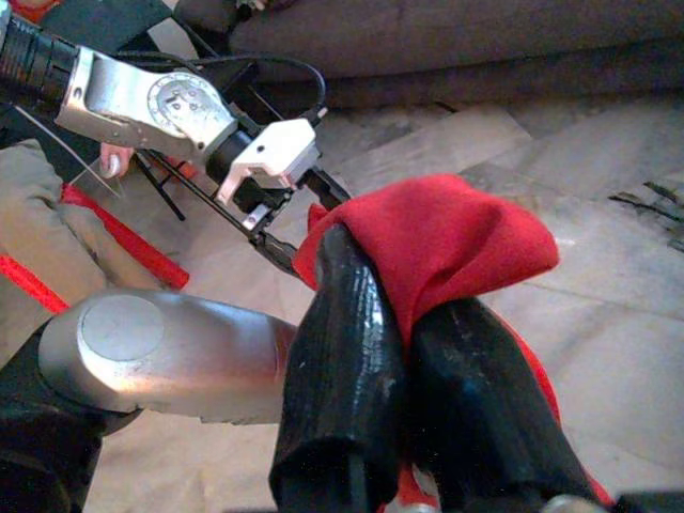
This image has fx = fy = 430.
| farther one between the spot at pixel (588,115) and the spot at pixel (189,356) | The spot at pixel (588,115). |
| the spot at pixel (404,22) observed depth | 114 cm. |
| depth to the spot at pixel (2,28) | 27 cm. |
